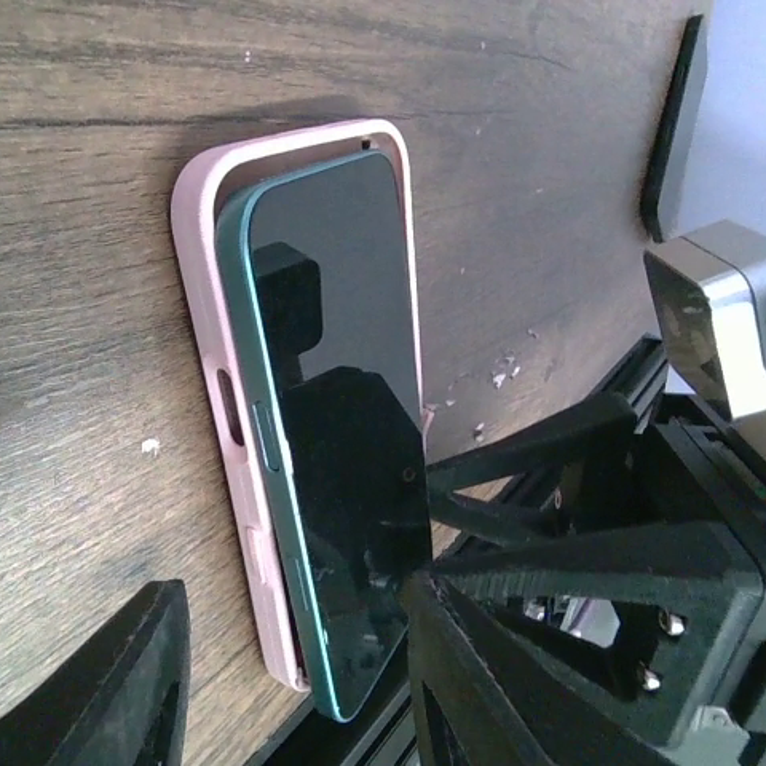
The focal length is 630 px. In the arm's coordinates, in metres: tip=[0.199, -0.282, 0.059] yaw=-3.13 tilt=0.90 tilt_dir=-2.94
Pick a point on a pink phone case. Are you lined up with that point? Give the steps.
Pink phone case: at (208, 272)
Spot straight below the gripper: (97, 515)
Gap right in the image ≈ 0.022 m
Gap up in the image ≈ 0.048 m
Image right, in the arm's axes = (cos(yaw), sin(yaw)) = (cos(-3.13), sin(-3.13)) = (-1.000, -0.012)
Image up, in the arm's axes = (-sin(yaw), cos(yaw)) = (0.012, -1.000)
Move = gap right × image right + gap up × image up = 0.022 × (-1.000, -0.012) + 0.048 × (0.012, -1.000) = (-0.021, -0.048) m
Target = tip + move = (0.199, -0.282) + (-0.021, -0.048) = (0.178, -0.330) m
Distance to move = √((-0.021)² + (-0.048)²) = 0.052 m
Lined up (within 0.02 m)? 0.052 ≥ 0.02, so no
